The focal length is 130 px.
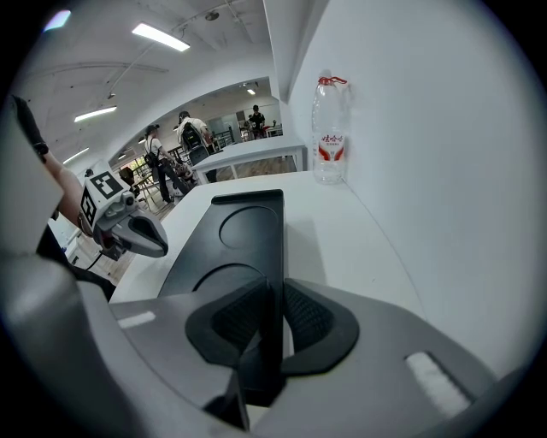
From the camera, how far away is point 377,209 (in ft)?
0.740

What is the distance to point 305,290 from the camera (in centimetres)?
8.6

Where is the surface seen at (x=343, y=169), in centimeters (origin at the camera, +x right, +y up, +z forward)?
(19.3, 13.2, 32.8)

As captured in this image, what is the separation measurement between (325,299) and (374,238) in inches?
8.10

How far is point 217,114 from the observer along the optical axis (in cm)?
379.7

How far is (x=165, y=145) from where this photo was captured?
399.2 cm

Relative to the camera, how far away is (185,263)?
5.33 inches

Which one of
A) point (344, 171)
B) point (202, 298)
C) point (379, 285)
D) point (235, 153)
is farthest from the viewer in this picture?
point (235, 153)

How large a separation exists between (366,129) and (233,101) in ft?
17.601

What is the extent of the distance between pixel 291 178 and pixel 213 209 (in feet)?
0.990

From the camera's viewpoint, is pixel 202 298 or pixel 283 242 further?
pixel 283 242

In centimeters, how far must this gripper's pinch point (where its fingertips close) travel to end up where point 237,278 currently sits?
3.6

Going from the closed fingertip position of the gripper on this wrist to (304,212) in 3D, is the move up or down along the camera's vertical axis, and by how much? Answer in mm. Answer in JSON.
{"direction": "up", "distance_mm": 62}

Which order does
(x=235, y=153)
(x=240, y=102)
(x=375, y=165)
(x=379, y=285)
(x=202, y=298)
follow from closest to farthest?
(x=202, y=298) < (x=379, y=285) < (x=375, y=165) < (x=235, y=153) < (x=240, y=102)

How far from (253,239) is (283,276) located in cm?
5.5

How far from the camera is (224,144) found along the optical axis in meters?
4.185

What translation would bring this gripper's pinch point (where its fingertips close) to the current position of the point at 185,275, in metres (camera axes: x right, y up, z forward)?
(-0.092, -0.011, 0.011)

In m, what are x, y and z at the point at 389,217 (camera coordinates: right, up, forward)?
(0.209, -0.002, 0.190)

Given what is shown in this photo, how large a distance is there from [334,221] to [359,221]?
55 mm

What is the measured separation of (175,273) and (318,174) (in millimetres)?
396

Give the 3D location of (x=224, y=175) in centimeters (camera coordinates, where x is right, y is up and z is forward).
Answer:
(-122.2, 98.8, 293.0)

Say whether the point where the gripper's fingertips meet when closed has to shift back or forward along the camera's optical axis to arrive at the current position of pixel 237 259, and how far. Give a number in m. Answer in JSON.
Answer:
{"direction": "forward", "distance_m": 0.022}

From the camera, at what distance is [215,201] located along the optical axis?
0.226 m

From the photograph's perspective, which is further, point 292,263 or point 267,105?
point 267,105

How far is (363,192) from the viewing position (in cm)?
27.0

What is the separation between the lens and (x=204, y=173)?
1079 millimetres

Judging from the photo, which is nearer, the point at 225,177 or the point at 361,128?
the point at 361,128
